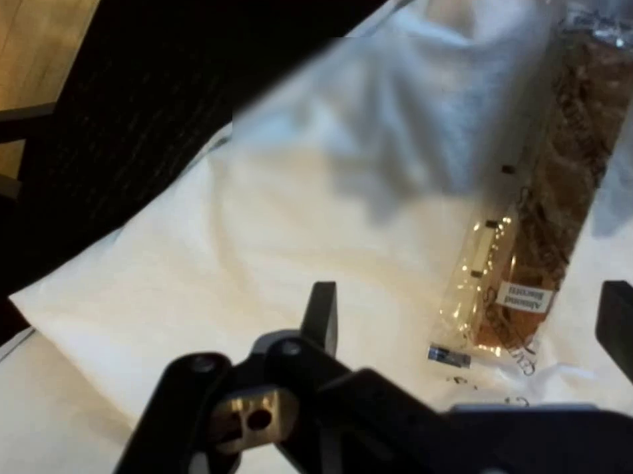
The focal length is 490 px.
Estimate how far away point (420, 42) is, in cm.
17.6
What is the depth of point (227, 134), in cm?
20.3
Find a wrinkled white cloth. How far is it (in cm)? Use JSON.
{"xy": [327, 192], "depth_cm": 20.4}
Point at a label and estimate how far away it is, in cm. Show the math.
Pixel: (525, 298)
Edge pixels: (498, 293), (549, 303)
Size in pixels = sqrt((549 - 498)^2 + (303 - 293)^2) = 52 px
True size: about 2.0 cm
Distance from the camera = focal length * true size / size in pixels = 490 * 2.0 / 52 = 18.8 cm
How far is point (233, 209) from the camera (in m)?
0.205
